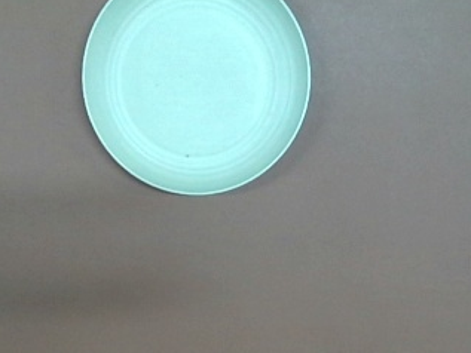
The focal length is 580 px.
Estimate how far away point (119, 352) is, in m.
0.656
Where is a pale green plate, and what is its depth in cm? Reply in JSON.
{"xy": [195, 76], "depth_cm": 58.7}
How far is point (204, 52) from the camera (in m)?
0.582
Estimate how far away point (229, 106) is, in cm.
59.4
